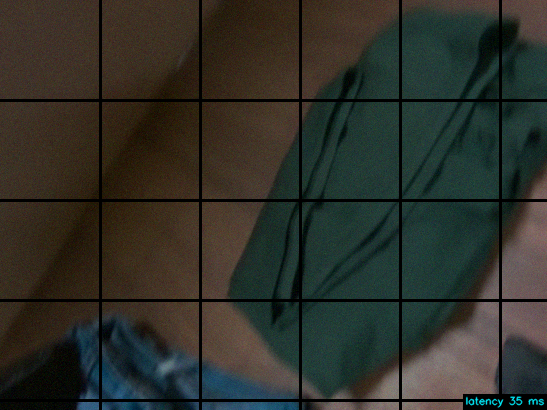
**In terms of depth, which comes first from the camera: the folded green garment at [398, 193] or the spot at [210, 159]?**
Weighing the folded green garment at [398, 193] against the spot at [210, 159] for camera distance, the nearer is the folded green garment at [398, 193].

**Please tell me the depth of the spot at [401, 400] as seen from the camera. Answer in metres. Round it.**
The spot at [401, 400] appears at a camera distance of 0.24 metres.

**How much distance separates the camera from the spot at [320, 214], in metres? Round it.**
The camera depth at the spot at [320, 214] is 0.24 metres.

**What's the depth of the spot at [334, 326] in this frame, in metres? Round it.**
The spot at [334, 326] sits 0.22 metres from the camera.

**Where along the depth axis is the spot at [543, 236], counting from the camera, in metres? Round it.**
Measured from the camera, the spot at [543, 236] is 0.23 metres away.

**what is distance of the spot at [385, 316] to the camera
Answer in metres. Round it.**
As far as I can tell, the spot at [385, 316] is 0.22 metres from the camera.

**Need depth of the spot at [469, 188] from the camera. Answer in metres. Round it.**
From the lens, the spot at [469, 188] is about 0.22 metres away.

